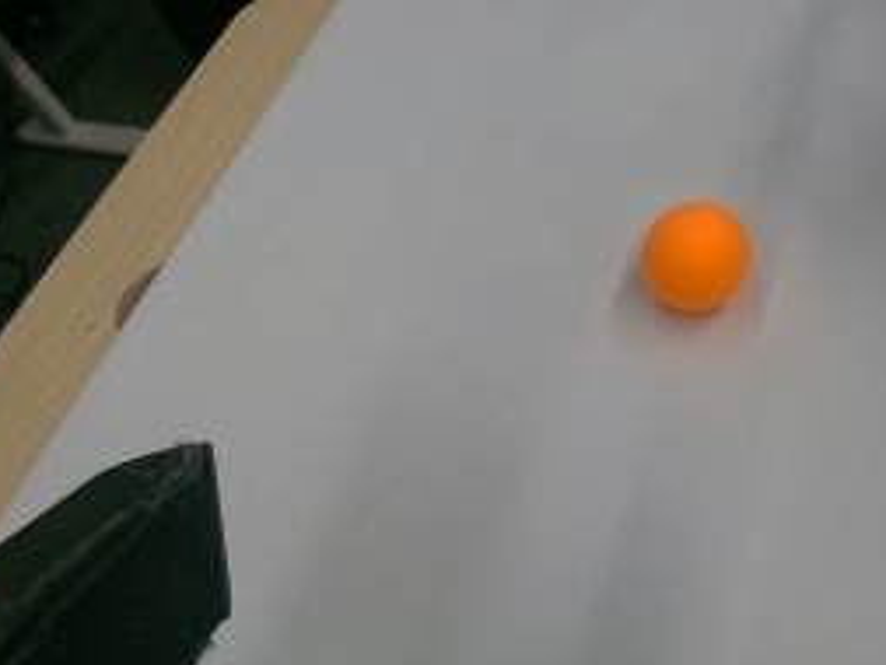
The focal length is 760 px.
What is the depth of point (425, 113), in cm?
38.5
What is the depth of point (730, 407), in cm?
27.6
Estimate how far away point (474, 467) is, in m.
0.285
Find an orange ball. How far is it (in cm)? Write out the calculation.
Location: (695, 250)
Edges: (642, 259), (751, 259)
Size in the image = 751 - 642 = 109 px
True size ~ 3.9 cm
Distance from the camera = focal length * true size / size in the image = 760 * 3.9 / 109 = 27.2 cm
